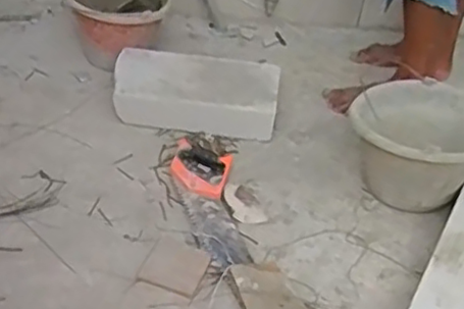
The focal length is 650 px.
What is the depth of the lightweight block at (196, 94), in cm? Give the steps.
Edge pixels: (114, 83), (277, 105)
Actual span ≈ 35.3 cm
Span in pixels = √((277 − 114)² + (105 − 83)²) = 164 px
Distance = focal length × actual span ÷ span in pixels = 650 × 35.3 ÷ 164 = 139.9 cm
